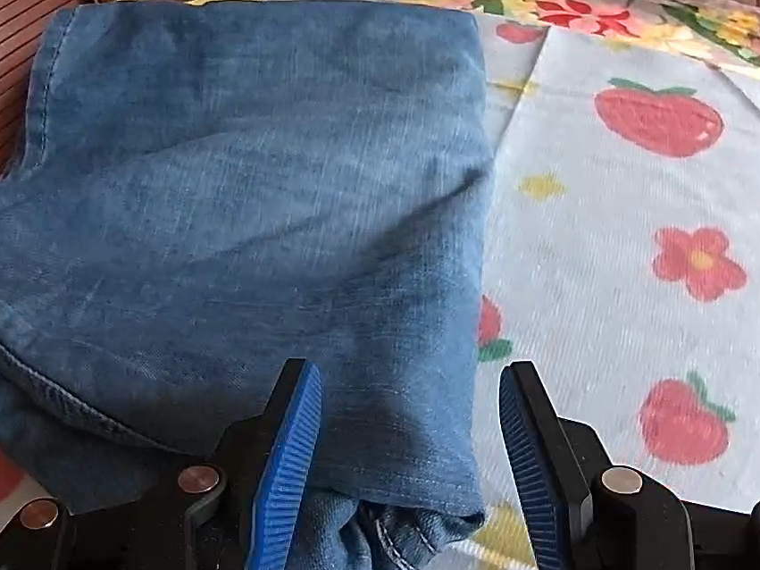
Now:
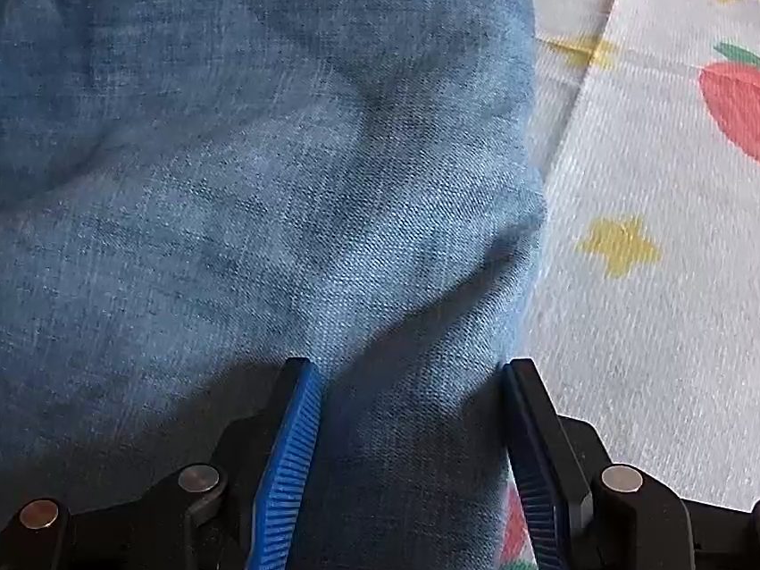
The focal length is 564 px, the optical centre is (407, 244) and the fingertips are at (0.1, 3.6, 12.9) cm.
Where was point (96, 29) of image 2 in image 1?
[206, 58]
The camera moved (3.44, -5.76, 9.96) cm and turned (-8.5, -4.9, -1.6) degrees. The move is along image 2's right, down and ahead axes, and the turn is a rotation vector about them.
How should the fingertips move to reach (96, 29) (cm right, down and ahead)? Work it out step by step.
Same point in image 1: (206, 58)
Lens distortion: too large to triangulate
Estimated depth ≈ 17.8 cm
Right of the camera ≈ -11.7 cm
Down from the camera ≈ -8.1 cm
From the fingertips = (right, down, depth) − fingertips = (-11.7, -8.1, 17.8) − (0.1, 3.6, 12.9) = (-11.8, -11.7, 4.9) cm
Between the fingers? no
